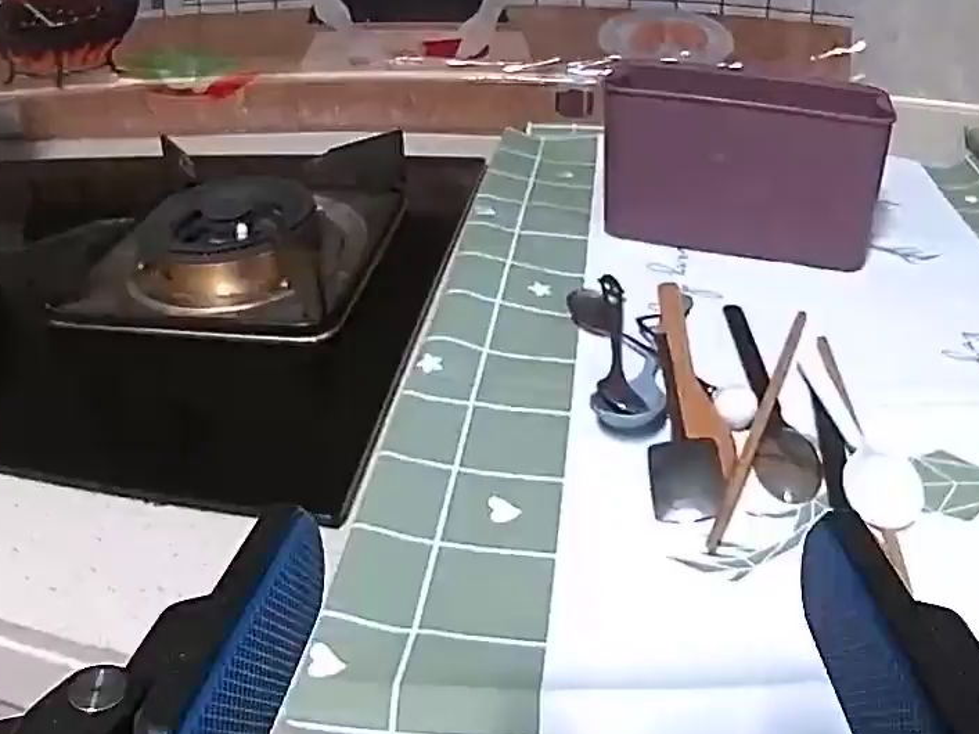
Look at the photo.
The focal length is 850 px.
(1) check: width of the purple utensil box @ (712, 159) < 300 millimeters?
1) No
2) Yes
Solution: 2)
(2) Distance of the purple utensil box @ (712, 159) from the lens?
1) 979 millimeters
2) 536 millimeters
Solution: 2)
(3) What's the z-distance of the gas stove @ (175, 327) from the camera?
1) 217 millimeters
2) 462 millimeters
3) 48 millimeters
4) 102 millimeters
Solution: 2)
